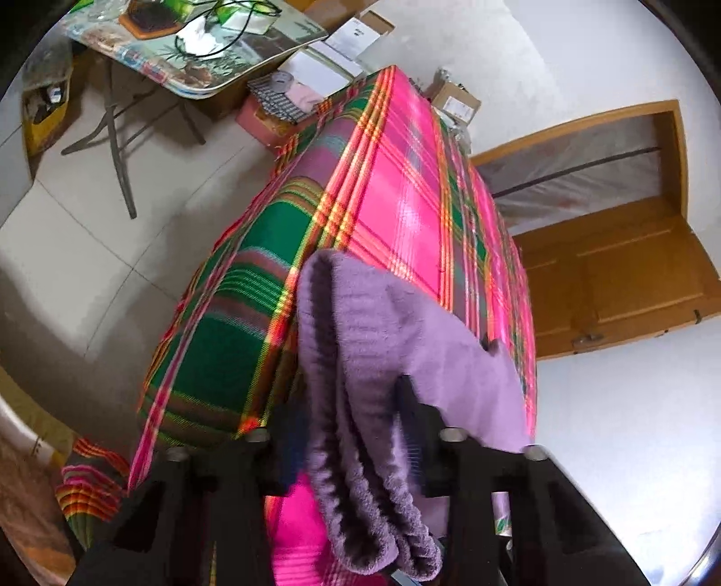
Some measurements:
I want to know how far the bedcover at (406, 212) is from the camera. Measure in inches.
From where the picture was taken, the bedcover at (406, 212) is about 9.6 inches away.
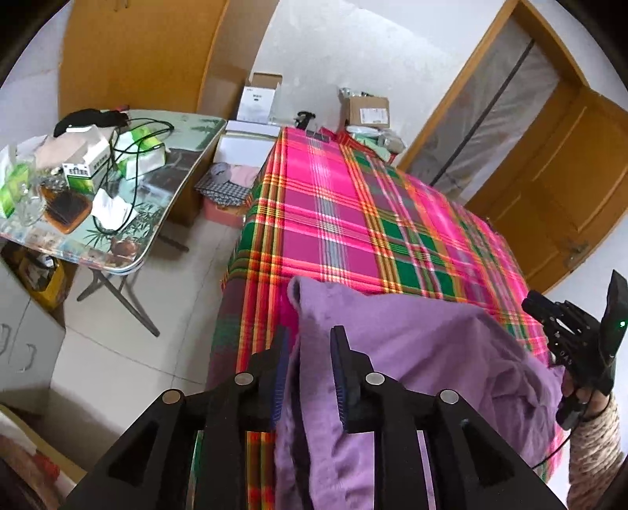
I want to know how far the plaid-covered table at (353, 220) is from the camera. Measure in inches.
From where the picture was taken, the plaid-covered table at (353, 220) is about 12.4 inches away.
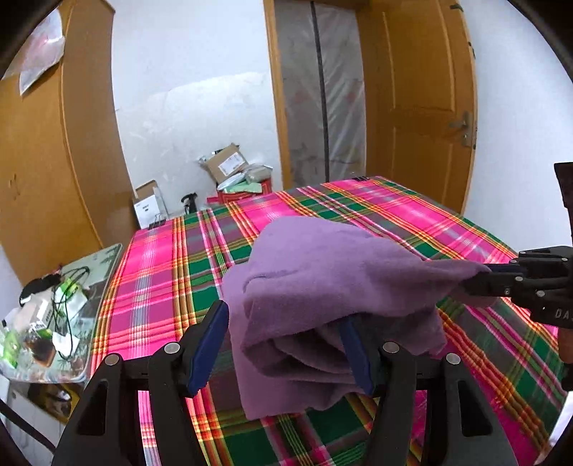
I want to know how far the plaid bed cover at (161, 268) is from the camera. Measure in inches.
From where the picture was taken, the plaid bed cover at (161, 268) is about 13.6 inches away.
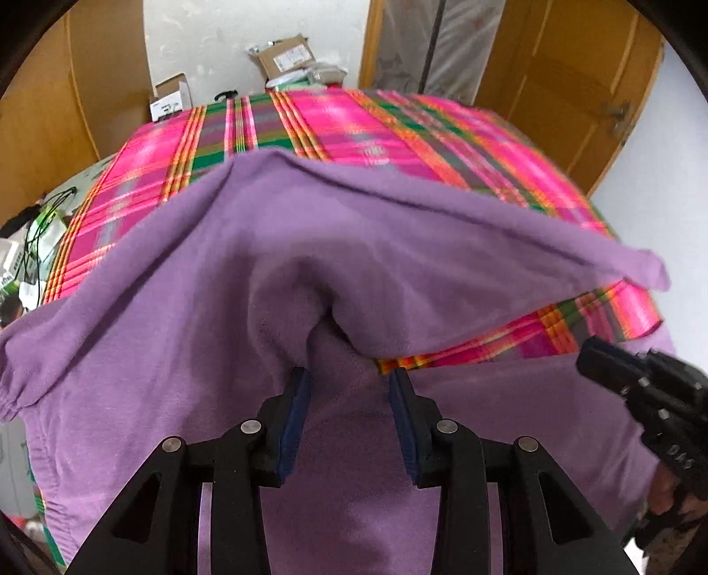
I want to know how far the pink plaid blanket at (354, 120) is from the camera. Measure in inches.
From where the picture was taken, the pink plaid blanket at (354, 120) is about 12.0 inches away.
